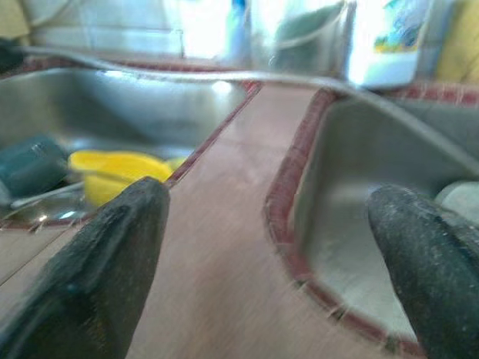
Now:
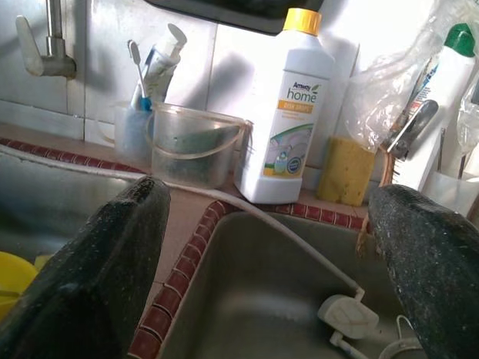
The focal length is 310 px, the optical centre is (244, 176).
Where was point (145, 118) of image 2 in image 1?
[241, 14]
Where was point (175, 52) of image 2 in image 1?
out of view
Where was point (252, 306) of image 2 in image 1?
[363, 196]
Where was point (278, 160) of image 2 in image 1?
[392, 31]
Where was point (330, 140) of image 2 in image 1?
[455, 3]
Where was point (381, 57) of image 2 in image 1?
out of view
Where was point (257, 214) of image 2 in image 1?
[366, 99]
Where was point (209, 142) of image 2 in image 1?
[312, 23]
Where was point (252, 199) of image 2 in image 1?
[360, 82]
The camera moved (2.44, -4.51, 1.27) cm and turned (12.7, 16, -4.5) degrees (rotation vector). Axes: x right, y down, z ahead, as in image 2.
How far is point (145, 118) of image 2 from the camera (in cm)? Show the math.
In image 1: (241, 14)
Lens distortion: small
Corrected for the turn = (241, 14) rotated by (-12.7, -16, 4.5) degrees = (165, 87)
Parallax in y = 87 − 118 = -31 px
Pixels from centre = 87 − 176 = -89 px
Depth = (focal length × move down − pixels from centre × move ahead) ÷ parallax = (310 × (-4.51) − (-89) × 1.27) ÷ (-31) = (-1398.1 − (-113.03)) ÷ (-31) = -1285.07 ÷ (-31) = 41.5 cm
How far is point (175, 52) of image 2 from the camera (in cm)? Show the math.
In image 1: out of view, so can't triangulate
Depth ≈ 36.5 cm
